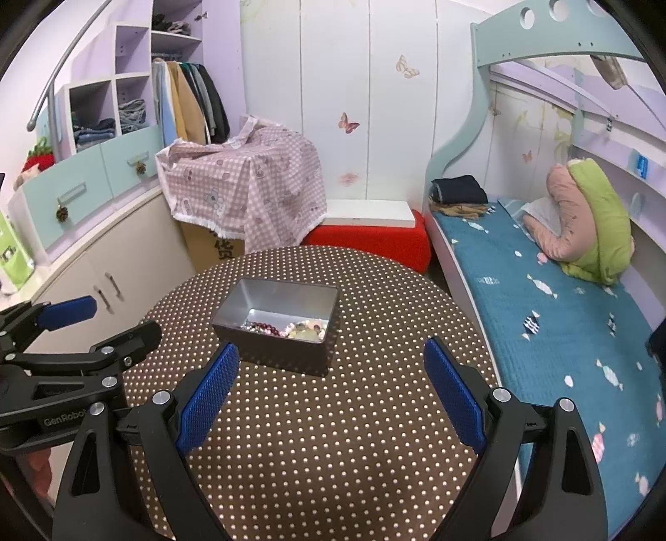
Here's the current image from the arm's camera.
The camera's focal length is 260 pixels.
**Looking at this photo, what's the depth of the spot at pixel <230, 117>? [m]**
around 1.291 metres

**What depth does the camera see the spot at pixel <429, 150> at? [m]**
around 1.399 metres

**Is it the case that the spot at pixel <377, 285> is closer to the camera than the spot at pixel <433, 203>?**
yes

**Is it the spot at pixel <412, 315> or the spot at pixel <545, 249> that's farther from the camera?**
the spot at pixel <545, 249>

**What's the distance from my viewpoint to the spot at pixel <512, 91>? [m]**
around 0.993 metres

